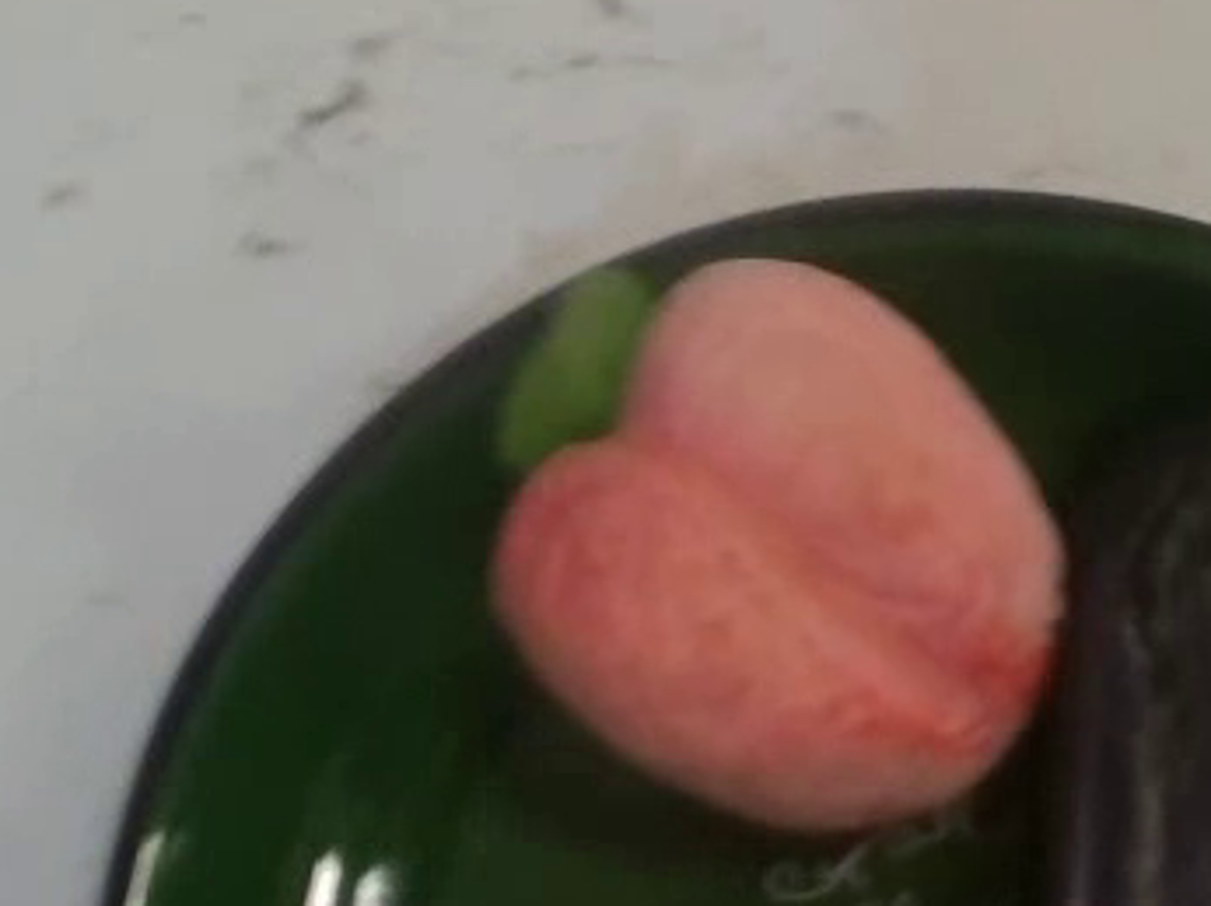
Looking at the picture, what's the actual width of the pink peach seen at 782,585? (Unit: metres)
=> 0.063 metres
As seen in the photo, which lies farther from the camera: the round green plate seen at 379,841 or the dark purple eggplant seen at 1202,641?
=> the round green plate
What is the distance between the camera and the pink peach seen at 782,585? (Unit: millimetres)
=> 257 millimetres
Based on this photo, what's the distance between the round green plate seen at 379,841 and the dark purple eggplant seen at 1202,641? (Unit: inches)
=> 4.8 inches
